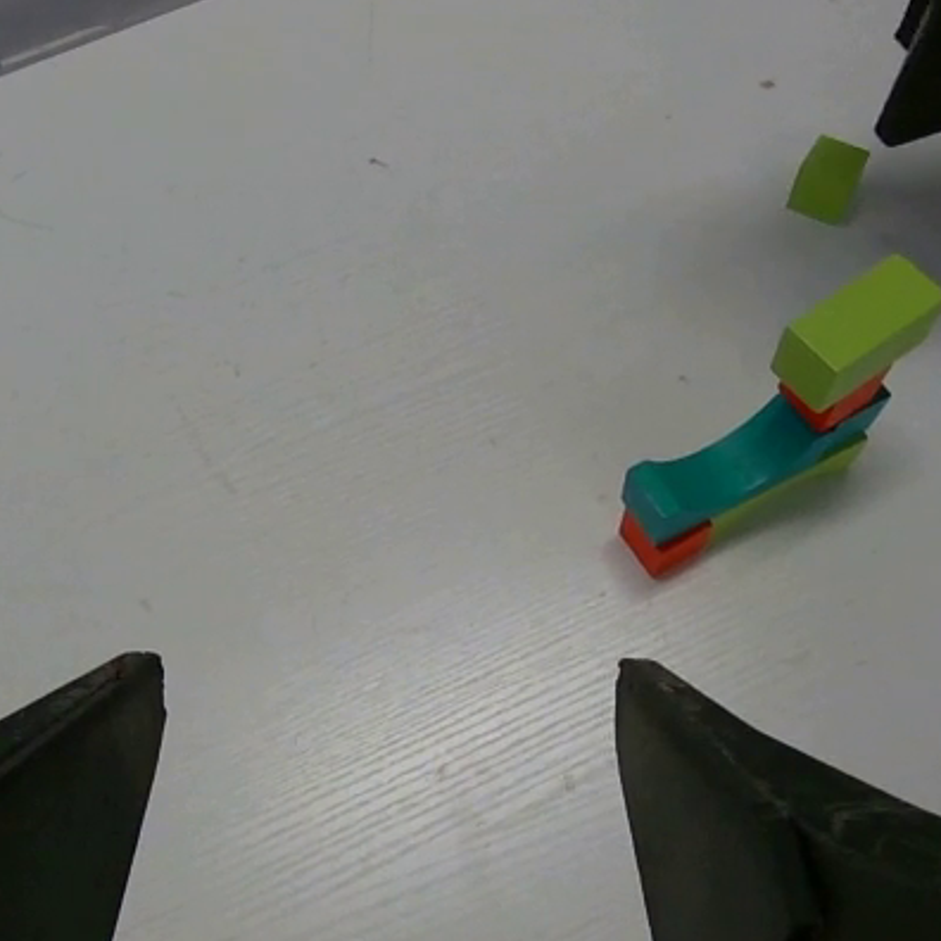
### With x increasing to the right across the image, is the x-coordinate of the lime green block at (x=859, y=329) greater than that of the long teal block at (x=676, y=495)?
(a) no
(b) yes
b

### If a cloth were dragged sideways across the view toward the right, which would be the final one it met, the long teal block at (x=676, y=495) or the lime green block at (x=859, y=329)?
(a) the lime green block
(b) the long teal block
a

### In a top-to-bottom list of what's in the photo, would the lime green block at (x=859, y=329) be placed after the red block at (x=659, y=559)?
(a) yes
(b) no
b

